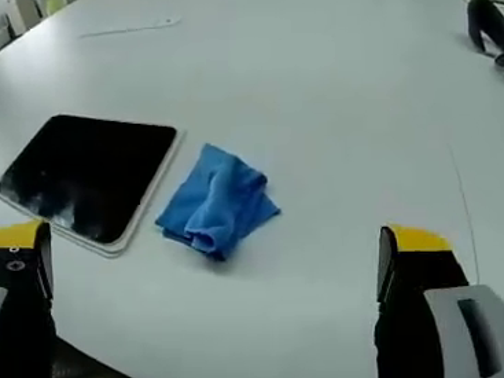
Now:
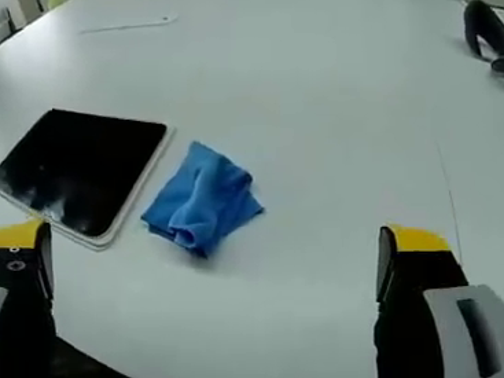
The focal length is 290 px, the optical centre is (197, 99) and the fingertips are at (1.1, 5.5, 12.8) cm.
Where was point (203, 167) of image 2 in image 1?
[218, 170]
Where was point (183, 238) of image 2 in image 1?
[201, 242]
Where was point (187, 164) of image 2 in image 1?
[200, 167]
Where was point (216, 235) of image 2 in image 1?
[233, 238]
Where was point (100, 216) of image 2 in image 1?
[112, 222]
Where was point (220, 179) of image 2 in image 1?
[235, 181]
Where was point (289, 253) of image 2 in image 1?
[305, 254]
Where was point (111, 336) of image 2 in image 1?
[119, 339]
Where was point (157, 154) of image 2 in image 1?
[168, 157]
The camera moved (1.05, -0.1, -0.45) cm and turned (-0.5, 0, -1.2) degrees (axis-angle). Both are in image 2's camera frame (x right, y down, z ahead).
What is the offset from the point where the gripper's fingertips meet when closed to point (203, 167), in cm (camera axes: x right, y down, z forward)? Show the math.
In image 1: (218, 170)
Lens distortion: too large to triangulate
Estimated depth ≈ 25.1 cm
Right of the camera = (x − centre x) × depth / focal length = (203 − 197) × 25.1 / 290 = 0.5 cm
Down from the camera = (y − centre y) × depth / focal length = (167 − 99) × 25.1 / 290 = 5.9 cm
From the fingertips = (right, down, depth) − fingertips = (0.5, 5.9, 25.1) − (1.1, 5.5, 12.8) = (-0.6, 0.4, 12.3) cm
Between the fingers? no
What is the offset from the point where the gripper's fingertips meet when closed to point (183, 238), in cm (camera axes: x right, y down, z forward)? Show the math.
In image 1: (201, 242)
Lens distortion: too large to triangulate
Estimated depth ≈ 19.7 cm
Right of the camera ≈ -1.1 cm
Down from the camera ≈ 10.3 cm
From the fingertips = (right, down, depth) − fingertips = (-1.1, 10.3, 19.7) − (1.1, 5.5, 12.8) = (-2.2, 4.8, 6.9) cm
Between the fingers? no
